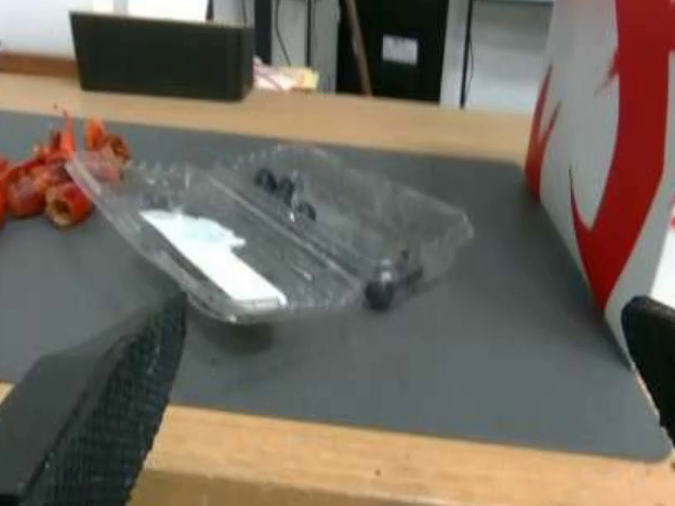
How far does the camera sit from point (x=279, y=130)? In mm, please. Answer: Looks like 651 millimetres.
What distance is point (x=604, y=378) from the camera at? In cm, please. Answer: Estimated at 28.0 centimetres.
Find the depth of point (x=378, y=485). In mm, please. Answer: 215 millimetres from the camera.
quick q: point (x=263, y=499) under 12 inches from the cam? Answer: Yes
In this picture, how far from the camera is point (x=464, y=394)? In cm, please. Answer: Its depth is about 26.8 centimetres.
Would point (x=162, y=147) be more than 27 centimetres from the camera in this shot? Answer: Yes
